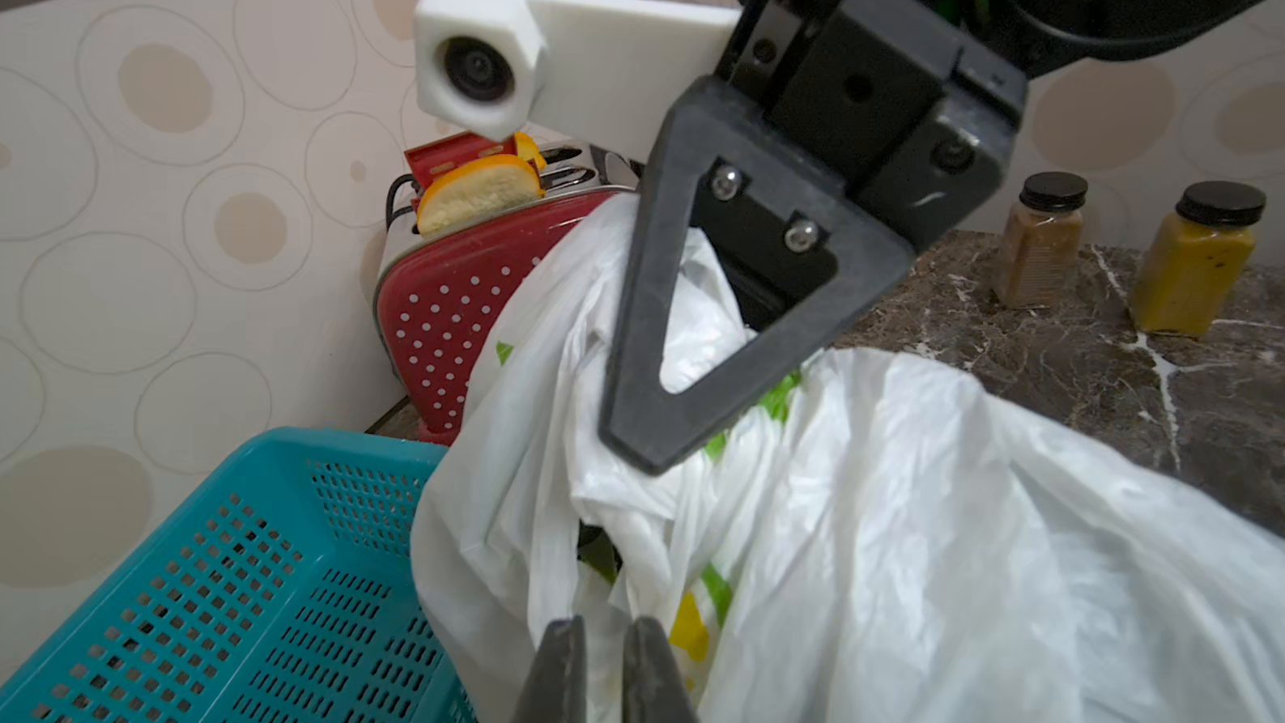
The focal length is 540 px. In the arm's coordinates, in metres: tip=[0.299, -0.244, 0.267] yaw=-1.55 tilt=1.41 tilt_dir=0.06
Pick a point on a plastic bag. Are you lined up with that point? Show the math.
Plastic bag: at (957, 611)
Going straight down, the gripper lands at: (618, 684)
Offset right in the image ≈ 0.057 m
Offset up in the image ≈ -0.002 m
Image right, in the arm's axes = (cos(yaw), sin(yaw)) = (cos(-1.55), sin(-1.55)) = (0.021, -1.000)
Image up, in the arm's axes = (-sin(yaw), cos(yaw)) = (1.000, 0.021)
Move = offset right × image right + offset up × image up = 0.057 × (0.021, -1.000) + (-0.002) × (1.000, 0.021) = (-0.001, -0.057) m
Target = tip + move = (0.299, -0.244) + (-0.001, -0.057) = (0.298, -0.301) m
Length of the move = √((-0.001)² + (-0.057)²) = 0.057 m
Lined up (within 0.02 m)? 0.057 ≥ 0.02, so no
